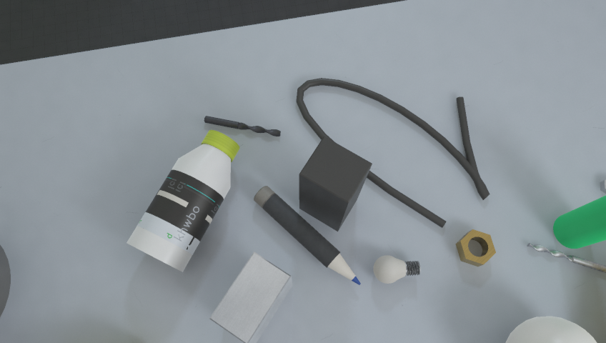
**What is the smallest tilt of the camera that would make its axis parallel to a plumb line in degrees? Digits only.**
19

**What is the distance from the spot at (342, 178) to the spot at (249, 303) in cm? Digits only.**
10.4

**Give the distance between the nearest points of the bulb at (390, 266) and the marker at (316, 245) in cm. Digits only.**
1.3

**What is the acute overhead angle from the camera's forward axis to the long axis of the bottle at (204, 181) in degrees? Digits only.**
25

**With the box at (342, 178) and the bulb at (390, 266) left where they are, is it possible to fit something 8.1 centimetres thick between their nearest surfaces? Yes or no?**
No

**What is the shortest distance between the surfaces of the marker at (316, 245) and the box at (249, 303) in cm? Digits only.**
2.9

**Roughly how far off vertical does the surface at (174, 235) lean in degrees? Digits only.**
61

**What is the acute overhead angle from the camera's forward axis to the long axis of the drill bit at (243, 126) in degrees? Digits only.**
79

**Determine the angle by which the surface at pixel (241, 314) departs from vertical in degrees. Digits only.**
90

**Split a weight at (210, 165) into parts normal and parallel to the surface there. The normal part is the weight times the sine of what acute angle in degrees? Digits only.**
56

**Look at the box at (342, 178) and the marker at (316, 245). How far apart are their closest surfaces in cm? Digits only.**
0.5

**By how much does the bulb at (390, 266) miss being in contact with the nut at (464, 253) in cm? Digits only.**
3.8

